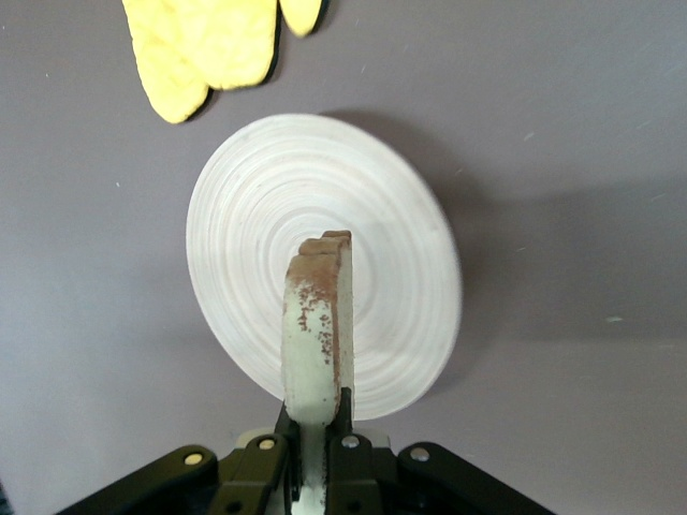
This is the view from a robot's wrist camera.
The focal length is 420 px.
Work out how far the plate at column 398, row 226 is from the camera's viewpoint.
0.354m.
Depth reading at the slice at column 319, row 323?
0.130m.
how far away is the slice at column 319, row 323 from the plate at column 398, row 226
0.236m.
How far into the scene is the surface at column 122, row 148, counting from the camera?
0.533m.
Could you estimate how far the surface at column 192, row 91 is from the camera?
0.431m.
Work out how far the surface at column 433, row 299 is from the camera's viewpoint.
0.352m.
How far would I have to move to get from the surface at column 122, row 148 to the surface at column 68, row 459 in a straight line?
0.774m.
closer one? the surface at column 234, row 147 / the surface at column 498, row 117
The surface at column 498, row 117.
